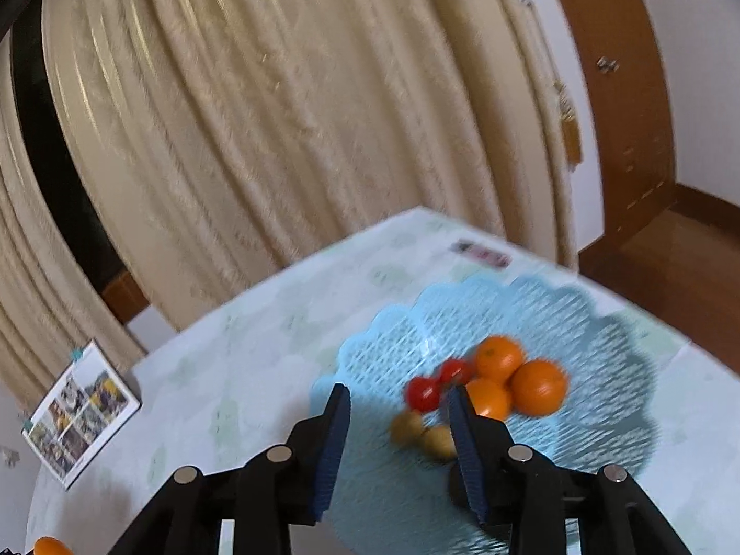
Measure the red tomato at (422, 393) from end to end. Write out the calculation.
Actual size: about 2.4 cm
Opposite edges: (421, 411), (424, 377)
Size in pixels = sqrt((424 - 421)^2 + (411 - 377)^2) = 34 px
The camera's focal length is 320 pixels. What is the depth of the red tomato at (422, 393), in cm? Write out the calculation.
Depth = focal length * actual size / size in pixels = 320 * 2.4 / 34 = 22.6 cm
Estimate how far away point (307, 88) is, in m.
0.510
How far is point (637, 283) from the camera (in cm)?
116.1
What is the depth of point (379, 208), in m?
0.802
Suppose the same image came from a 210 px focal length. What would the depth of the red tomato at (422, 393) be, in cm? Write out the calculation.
Depth = focal length * actual size / size in pixels = 210 * 2.4 / 34 = 14.8 cm
